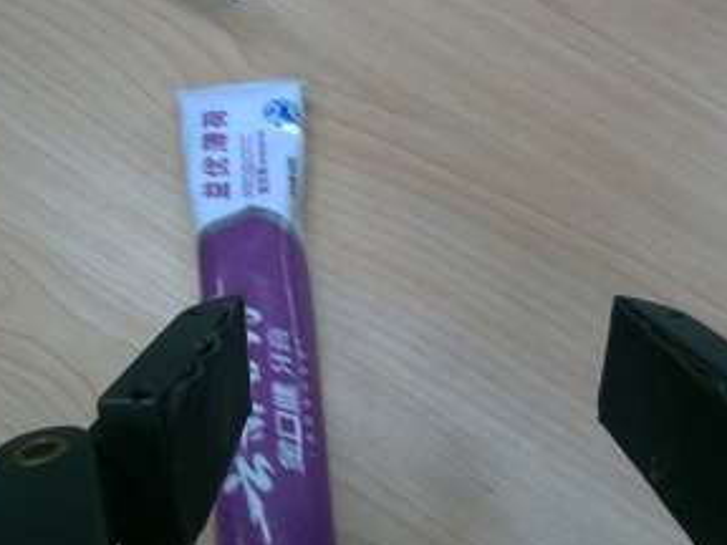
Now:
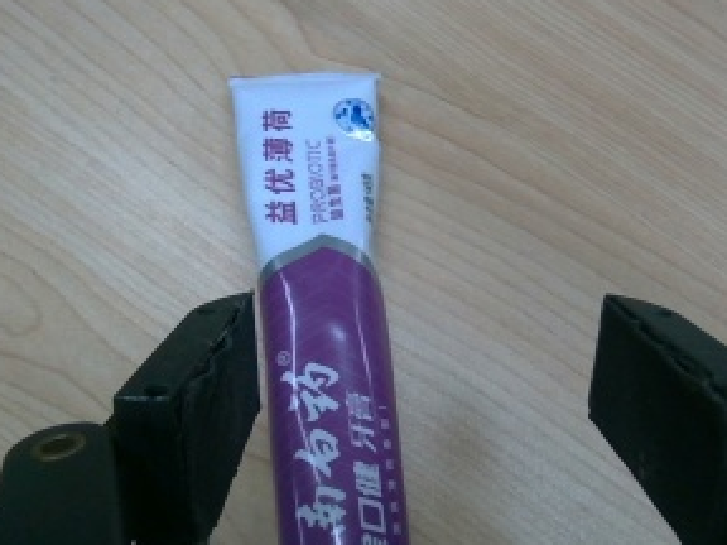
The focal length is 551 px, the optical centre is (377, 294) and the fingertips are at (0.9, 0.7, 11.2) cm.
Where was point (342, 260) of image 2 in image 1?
[269, 226]
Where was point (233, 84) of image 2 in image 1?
[180, 94]
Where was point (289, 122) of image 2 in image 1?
[225, 120]
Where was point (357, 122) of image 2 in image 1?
[284, 118]
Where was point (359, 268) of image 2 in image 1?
[284, 233]
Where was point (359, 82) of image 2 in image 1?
[287, 86]
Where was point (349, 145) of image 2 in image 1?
[277, 136]
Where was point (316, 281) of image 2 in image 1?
[245, 242]
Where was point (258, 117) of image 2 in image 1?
[199, 117]
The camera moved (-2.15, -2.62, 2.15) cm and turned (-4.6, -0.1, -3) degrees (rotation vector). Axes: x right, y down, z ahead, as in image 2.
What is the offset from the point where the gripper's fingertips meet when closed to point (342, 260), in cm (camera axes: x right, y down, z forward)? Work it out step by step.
Match in image 1: (269, 226)
Lens distortion: small
With the camera's turn undone = (269, 226) rotated by (4.6, 0.1, 3) degrees = (273, 175)
Shift in y = 175 - 260 = -85 px
Pixels from centre = 175 - 294 = -119 px
Depth = (focal length * move down - pixels from centre * move ahead) / shift = (551 * (-2.62) - (-119) * 2.15) / (-85) = (-1443.62 - (-255.85)) / (-85) = -1187.77 / (-85) = 14.0 cm
Right of the camera = (x - centre x) * depth / focal length = (342 - 377) * 14.0 / 551 = -0.9 cm
Down from the camera = (y - centre y) * depth / focal length = (260 - 294) * 14.0 / 551 = -0.9 cm
From the fingertips = (right, down, depth) - fingertips = (-0.9, -0.9, 14.0) - (0.9, 0.7, 11.2) = (-1.8, -1.6, 2.8) cm
Between the fingers? no
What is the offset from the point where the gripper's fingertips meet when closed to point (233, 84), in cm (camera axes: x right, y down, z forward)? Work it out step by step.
Match in image 1: (180, 94)
Lens distortion: small
With the camera's turn undone = (180, 94) rotated by (4.6, 0.1, 3) degrees = (187, 32)
Shift in y = 32 - 84 = -52 px
Pixels from centre = 32 - 294 = -262 px
Depth = (focal length * move down - pixels from centre * move ahead) / shift = (551 * (-2.62) - (-262) * 2.15) / (-52) = (-1443.62 - (-563.3)) / (-52) = -880.32 / (-52) = 16.9 cm
Right of the camera = (x - centre x) * depth / focal length = (233 - 377) * 16.9 / 551 = -4.4 cm
Down from the camera = (y - centre y) * depth / focal length = (84 - 294) * 16.9 / 551 = -6.4 cm
From the fingertips = (right, down, depth) - fingertips = (-4.4, -6.4, 16.9) - (0.9, 0.7, 11.2) = (-5.3, -7.1, 5.7) cm
Between the fingers? no
